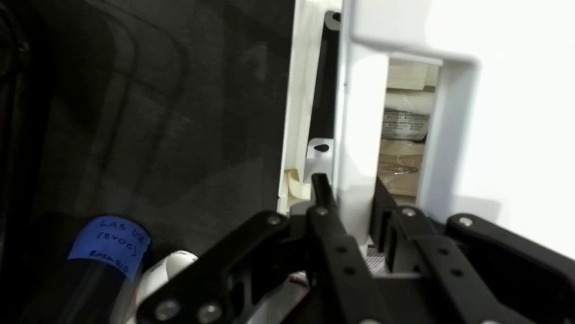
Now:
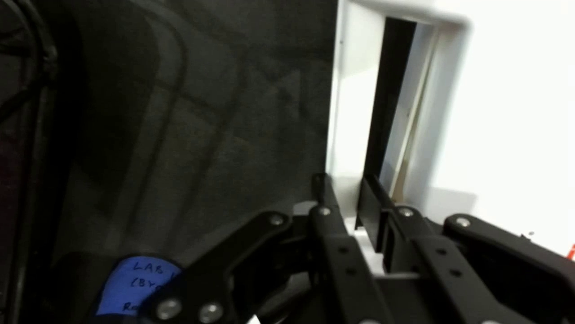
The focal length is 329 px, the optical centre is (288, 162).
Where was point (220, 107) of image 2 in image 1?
[168, 91]
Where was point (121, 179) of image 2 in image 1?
[88, 150]
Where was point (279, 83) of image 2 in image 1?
[214, 72]
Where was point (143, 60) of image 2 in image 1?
[102, 52]
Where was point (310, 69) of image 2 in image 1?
[239, 62]
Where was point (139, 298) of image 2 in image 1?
[103, 247]
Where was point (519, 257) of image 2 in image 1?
on the gripper
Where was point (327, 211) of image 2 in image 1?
on the gripper
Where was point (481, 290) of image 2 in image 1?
on the gripper
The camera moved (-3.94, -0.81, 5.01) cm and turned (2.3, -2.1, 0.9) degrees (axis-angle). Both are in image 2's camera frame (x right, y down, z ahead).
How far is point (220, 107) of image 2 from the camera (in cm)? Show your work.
In image 1: (168, 91)
Lens distortion: small
With the camera's turn undone = (168, 91) rotated by (-2.3, 2.1, -0.9) degrees = (181, 107)
Parallax in x = 181 − 220 = -39 px
Pixels from centre = 181 − 288 = -107 px
Depth = (focal length × move right − pixels from centre × move ahead) / parallax = (329 × (-3.94) − (-107) × 5.01) / (-39) = (-1296.26 − (-536.07)) / (-39) = -760.19 / (-39) = 19.5 cm
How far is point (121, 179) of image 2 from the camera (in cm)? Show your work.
In image 1: (88, 150)
Lens distortion: small
With the camera's turn undone = (88, 150) rotated by (-2.3, 2.1, -0.9) degrees = (104, 166)
Parallax in x = 104 − 121 = -17 px
Pixels from centre = 104 − 288 = -184 px
Depth = (focal length × move right − pixels from centre × move ahead) / parallax = (329 × (-3.94) − (-184) × 5.01) / (-17) = (-1296.26 − (-921.84)) / (-17) = -374.42 / (-17) = 22.0 cm
